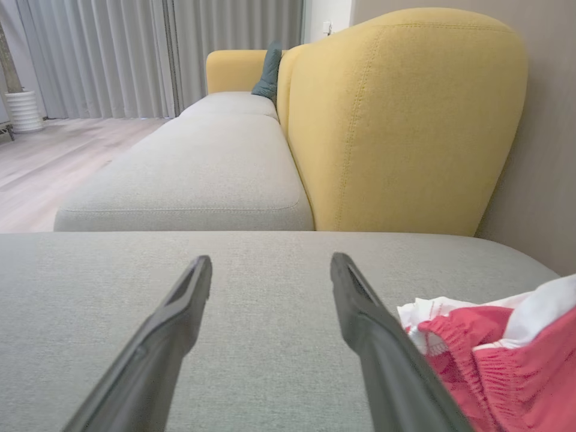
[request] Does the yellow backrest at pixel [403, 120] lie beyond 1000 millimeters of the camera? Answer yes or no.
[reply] No.
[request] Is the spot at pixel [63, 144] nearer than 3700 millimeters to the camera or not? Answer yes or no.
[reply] Yes.
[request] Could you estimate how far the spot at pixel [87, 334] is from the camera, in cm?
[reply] ~24.0 centimeters.
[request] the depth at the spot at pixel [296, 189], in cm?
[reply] ~69.6 centimeters.
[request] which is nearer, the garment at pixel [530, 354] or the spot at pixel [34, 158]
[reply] The garment at pixel [530, 354].
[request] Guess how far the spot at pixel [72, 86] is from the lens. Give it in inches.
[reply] ~130.2 inches.
